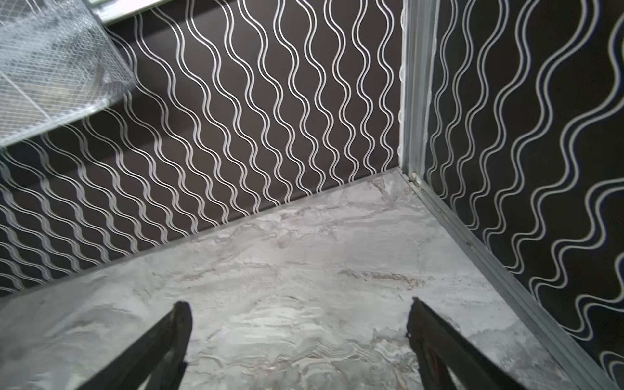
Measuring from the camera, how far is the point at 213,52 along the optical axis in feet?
1.156

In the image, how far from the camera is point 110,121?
1.275 ft

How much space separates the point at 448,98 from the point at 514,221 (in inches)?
7.79

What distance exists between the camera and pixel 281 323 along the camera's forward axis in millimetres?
328

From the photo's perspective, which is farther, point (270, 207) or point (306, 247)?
point (270, 207)

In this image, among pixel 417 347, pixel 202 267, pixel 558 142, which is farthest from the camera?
pixel 202 267

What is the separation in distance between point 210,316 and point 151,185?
28.8 cm

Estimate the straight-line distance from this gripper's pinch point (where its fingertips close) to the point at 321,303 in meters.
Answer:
0.267

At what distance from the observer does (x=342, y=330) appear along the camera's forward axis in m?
0.301

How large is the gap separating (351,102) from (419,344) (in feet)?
1.341

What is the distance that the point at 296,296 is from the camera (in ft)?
1.153

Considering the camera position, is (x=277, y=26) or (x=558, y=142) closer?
(x=558, y=142)

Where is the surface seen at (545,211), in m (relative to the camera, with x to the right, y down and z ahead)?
(0.285, 0.024, 0.255)

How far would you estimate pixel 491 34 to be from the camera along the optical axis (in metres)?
0.258

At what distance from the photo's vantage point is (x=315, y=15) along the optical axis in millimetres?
342

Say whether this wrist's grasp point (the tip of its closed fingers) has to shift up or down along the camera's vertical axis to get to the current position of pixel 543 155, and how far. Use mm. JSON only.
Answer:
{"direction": "up", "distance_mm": 85}

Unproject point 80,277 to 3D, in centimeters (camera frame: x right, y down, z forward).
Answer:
(-52.8, 19.6, 51.7)

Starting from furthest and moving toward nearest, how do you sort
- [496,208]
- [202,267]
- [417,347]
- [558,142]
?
[202,267], [496,208], [558,142], [417,347]

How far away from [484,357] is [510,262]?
1.254 feet

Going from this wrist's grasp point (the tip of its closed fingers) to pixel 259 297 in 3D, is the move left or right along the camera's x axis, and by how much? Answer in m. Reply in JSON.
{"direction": "left", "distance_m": 0.072}

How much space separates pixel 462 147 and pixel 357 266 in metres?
0.253

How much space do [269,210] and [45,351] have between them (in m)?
0.475

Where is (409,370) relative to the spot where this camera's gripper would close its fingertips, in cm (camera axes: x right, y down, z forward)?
(12.6, 14.8, 15.9)

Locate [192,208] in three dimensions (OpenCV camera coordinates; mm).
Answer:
(-261, 43, 517)

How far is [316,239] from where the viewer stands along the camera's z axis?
16.49 inches

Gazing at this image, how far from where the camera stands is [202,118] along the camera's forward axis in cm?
40.8

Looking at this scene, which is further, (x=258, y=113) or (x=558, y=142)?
(x=258, y=113)
